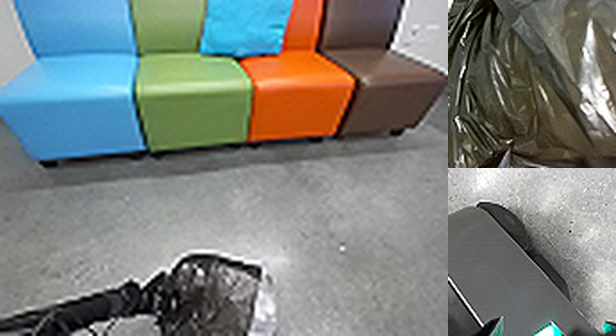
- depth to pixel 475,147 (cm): 13.7
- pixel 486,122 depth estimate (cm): 13.6
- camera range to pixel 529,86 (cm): 12.4
